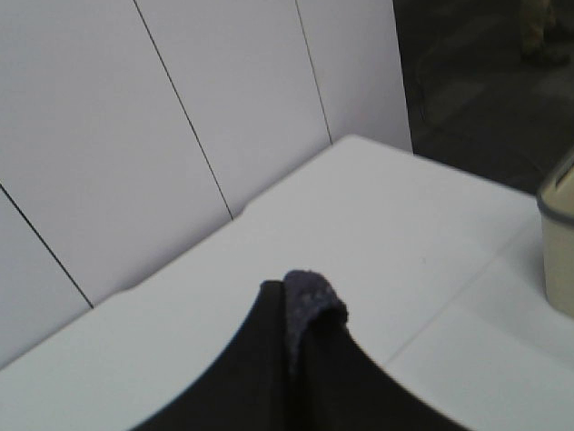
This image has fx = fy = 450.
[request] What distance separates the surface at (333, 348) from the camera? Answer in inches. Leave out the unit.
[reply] 3.3
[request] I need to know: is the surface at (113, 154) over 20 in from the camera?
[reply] yes
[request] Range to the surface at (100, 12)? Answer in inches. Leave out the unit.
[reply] 32.6
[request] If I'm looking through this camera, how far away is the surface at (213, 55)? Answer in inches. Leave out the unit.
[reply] 39.4
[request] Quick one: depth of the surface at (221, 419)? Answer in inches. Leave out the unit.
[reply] 2.5
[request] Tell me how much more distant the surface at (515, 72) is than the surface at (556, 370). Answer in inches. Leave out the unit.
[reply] 82.8
